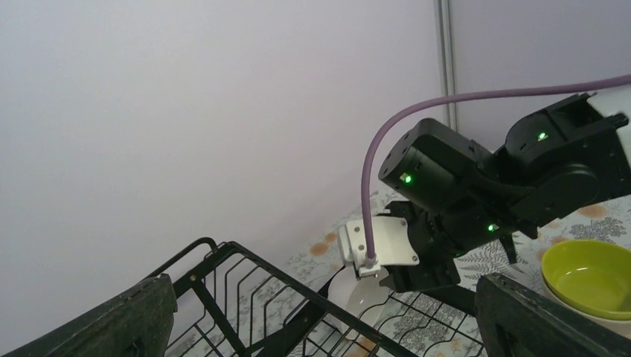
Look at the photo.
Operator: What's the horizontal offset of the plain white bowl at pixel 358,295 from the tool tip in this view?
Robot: The off-center distance of the plain white bowl at pixel 358,295 from the gripper centerline is 5.5 cm right.
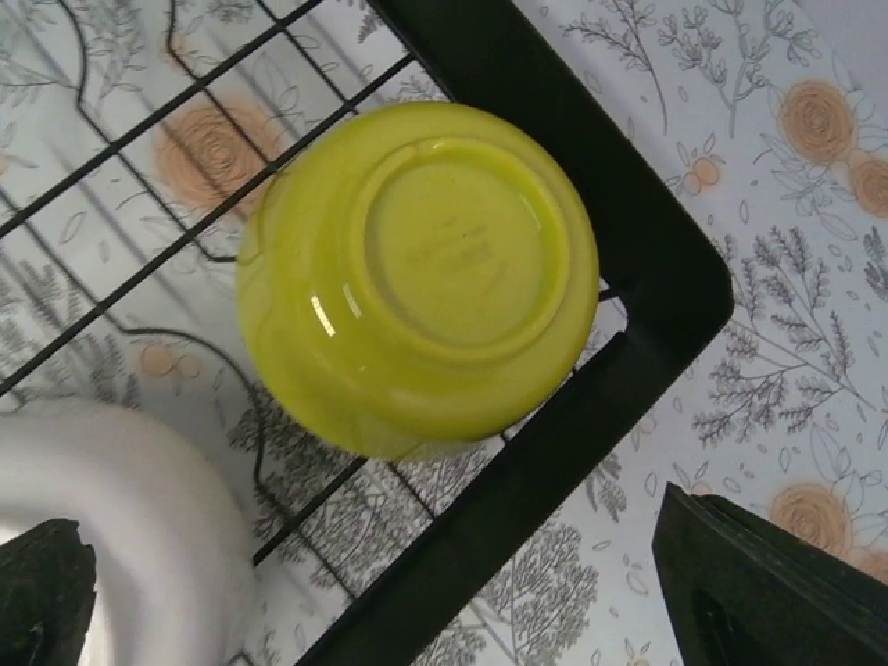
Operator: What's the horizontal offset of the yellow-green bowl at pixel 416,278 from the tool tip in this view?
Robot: The off-center distance of the yellow-green bowl at pixel 416,278 from the gripper centerline is 1.0 cm right.
